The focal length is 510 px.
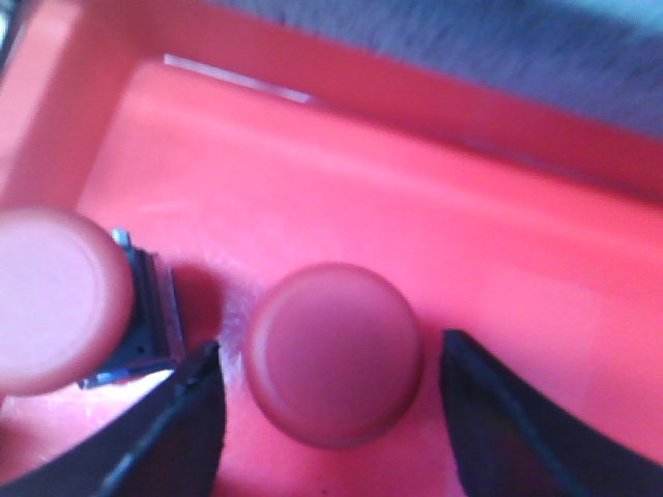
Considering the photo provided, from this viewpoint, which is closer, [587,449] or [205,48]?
[587,449]

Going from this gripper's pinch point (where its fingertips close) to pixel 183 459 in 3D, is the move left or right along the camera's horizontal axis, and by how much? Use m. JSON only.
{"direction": "left", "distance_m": 0.027}

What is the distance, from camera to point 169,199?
0.188 metres

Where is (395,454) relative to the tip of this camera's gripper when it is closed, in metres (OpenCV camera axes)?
(0.020, 0.043, 0.060)

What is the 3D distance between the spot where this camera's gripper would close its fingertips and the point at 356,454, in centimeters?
7.3

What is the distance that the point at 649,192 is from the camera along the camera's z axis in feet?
0.645

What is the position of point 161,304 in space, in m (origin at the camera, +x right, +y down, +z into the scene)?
(-0.050, 0.021, 0.154)

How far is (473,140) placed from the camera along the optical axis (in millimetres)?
192

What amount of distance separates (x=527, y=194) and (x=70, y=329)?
0.169m

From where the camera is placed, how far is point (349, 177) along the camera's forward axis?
0.197 metres

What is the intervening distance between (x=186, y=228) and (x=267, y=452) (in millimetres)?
83

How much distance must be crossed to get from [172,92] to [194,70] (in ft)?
0.040

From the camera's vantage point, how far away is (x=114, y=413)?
17.0 centimetres

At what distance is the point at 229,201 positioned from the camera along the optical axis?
19.0 cm

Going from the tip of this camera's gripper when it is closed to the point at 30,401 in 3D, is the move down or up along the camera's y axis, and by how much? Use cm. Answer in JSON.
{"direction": "down", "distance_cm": 2.2}

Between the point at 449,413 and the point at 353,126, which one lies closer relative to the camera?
the point at 449,413

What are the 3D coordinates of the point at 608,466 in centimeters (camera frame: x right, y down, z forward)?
(3.5, 2.9, 6.5)

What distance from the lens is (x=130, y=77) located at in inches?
7.64

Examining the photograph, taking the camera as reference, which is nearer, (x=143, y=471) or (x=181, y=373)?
(x=143, y=471)

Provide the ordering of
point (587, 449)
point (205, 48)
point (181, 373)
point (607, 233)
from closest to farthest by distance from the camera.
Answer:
1. point (587, 449)
2. point (181, 373)
3. point (205, 48)
4. point (607, 233)

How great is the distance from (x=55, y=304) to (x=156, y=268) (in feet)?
0.184

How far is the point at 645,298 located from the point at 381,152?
0.117m

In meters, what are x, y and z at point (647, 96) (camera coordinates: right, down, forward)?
(0.085, -0.037, 0.138)

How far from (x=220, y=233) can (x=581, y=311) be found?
13.9cm

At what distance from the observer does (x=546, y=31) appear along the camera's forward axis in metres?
0.123

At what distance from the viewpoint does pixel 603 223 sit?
205 mm

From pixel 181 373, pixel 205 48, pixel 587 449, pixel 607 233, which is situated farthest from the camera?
pixel 607 233
